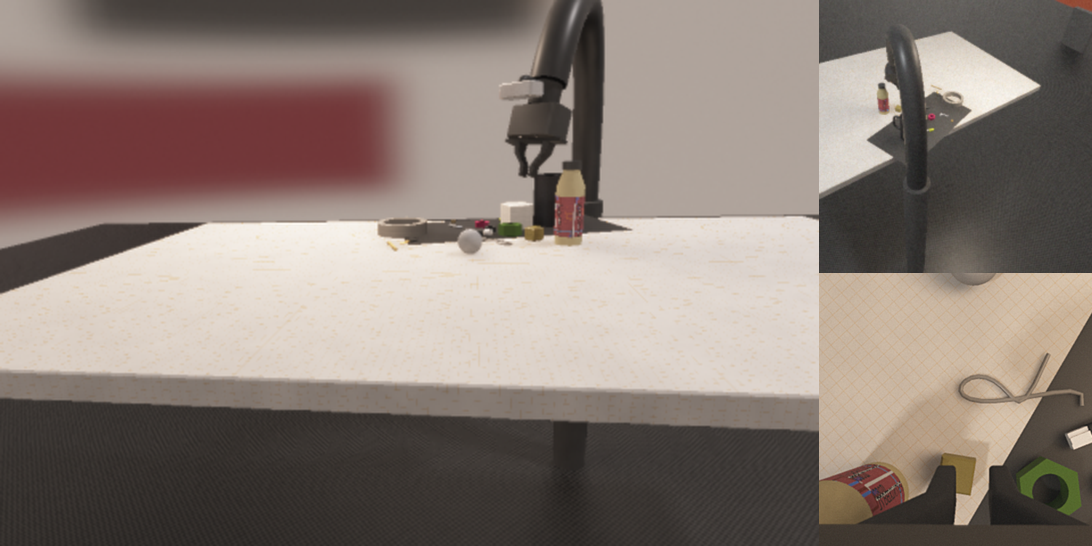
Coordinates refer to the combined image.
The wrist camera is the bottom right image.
> How far is the bottle beyond where the jaws currently end, along the gripper axis? Use a full sentence.
The gripper's remaining advance to be level with the bottle is 1.3 cm.
> To center the gripper on the bottle, go left or right? Use a full sentence.
From the hand's current position, the bottle is to the left.
> 5 cm forward along the gripper axis — would that still leave it short of the cube?
Yes.
> wrist camera: gripper needs up or down to point at the bottle? Use a full sentence.
For the fingers to point right at the bottle, the wrist-cam view says move down.
> Determine the left-right offset of the cube from the fingertips. Use a full sentence.
The horizontal offset in the image from the tool tip to the cube is 0.6 cm to the left.
